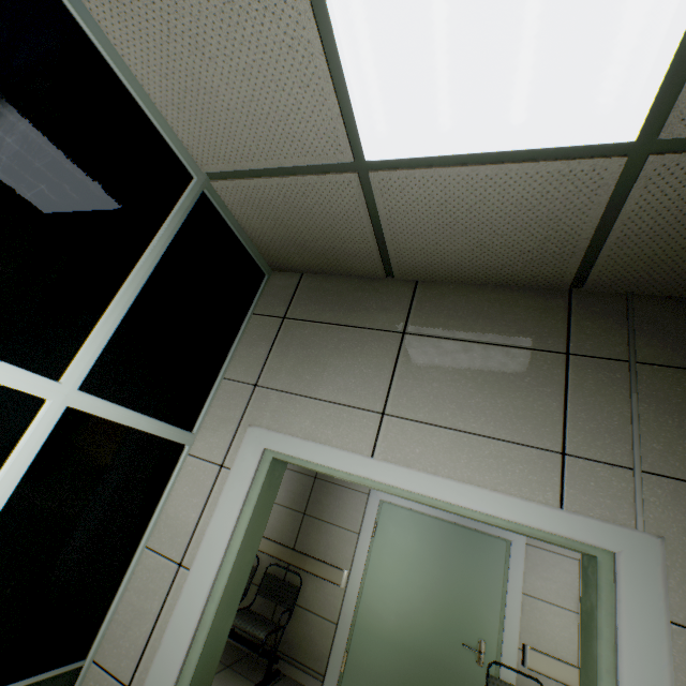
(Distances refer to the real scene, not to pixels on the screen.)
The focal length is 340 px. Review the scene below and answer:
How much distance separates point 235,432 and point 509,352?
1.57 m

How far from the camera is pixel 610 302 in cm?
173

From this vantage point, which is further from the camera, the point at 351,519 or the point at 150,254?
the point at 351,519

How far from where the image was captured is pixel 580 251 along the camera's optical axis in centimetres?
158

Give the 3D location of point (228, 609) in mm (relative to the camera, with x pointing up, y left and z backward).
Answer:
(-1295, 555, -1667)

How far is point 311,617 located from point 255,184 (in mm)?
4786

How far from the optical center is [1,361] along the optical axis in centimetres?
117

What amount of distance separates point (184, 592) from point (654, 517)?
204 cm

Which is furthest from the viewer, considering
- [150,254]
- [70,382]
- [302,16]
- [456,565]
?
[456,565]

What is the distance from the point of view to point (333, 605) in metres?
4.16

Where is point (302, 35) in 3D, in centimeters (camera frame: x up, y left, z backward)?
(102, 13, -114)

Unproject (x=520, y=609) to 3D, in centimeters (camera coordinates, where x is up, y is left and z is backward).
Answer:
(-283, -188, -364)

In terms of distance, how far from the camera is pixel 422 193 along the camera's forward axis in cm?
155

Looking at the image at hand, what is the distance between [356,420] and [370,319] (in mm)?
624

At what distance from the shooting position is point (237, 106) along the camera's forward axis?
1440mm

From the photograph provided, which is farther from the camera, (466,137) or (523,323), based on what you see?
(523,323)

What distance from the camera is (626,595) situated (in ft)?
3.98

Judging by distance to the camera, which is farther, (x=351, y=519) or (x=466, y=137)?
(x=351, y=519)

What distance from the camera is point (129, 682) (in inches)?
60.8

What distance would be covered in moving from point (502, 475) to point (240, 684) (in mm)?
3937

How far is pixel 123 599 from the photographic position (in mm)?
1723

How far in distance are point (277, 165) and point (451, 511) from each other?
70.7 inches

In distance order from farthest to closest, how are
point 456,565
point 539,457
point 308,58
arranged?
point 456,565
point 539,457
point 308,58
